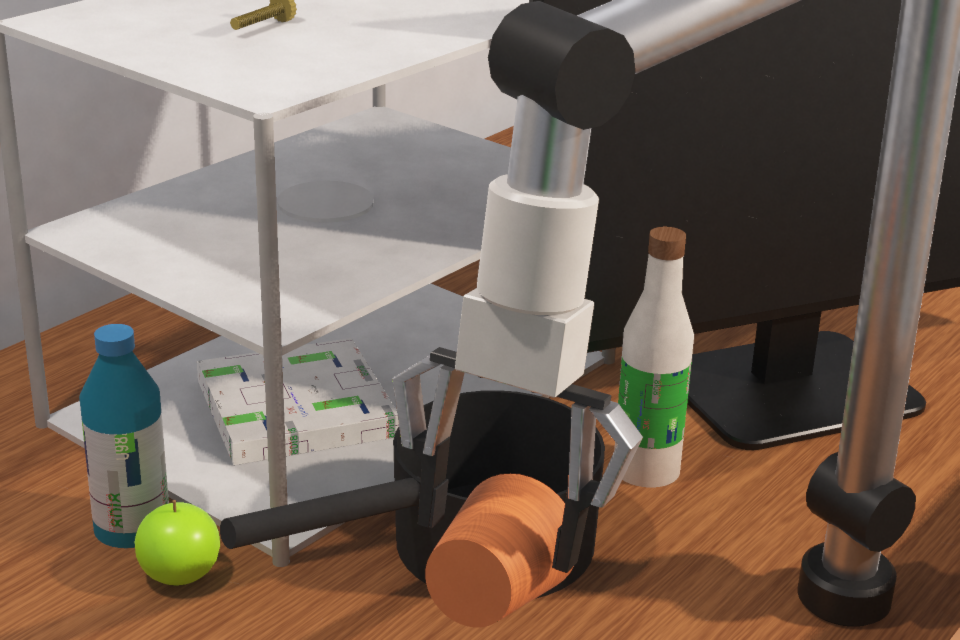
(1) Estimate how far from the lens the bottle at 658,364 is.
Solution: 1.30 meters
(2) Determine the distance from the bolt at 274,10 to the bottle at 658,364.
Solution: 0.43 meters
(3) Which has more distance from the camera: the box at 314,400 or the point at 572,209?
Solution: the box at 314,400
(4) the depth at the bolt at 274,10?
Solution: 1.25 meters
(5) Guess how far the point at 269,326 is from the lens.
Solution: 1.14 meters
